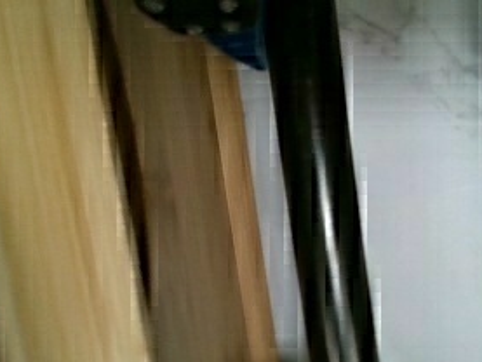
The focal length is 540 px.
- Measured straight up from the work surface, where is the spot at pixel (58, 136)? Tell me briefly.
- It's 12.8 cm up.
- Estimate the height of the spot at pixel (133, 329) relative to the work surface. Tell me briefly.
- Its height is 12.8 cm.
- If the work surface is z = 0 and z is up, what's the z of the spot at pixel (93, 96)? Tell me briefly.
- It's 12.8 cm up.
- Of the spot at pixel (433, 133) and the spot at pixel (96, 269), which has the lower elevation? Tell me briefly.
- It's the spot at pixel (433, 133).
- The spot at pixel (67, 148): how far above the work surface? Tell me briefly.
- Its height is 12.8 cm.
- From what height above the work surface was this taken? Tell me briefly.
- It's 23.9 cm up.
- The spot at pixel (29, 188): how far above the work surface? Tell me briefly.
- It's 12.8 cm up.
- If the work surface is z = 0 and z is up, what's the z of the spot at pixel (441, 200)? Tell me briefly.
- It's 0.0 cm up.
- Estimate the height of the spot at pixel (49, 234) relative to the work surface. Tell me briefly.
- It's 12.8 cm up.
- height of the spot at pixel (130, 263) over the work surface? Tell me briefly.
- Its height is 12.8 cm.
